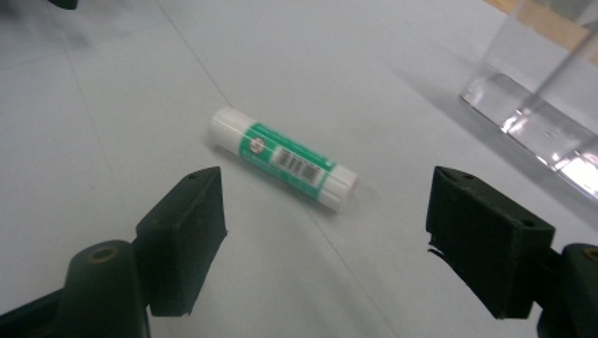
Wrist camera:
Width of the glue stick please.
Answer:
2.3cm
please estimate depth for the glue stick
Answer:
17.2cm
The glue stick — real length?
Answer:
9.4cm
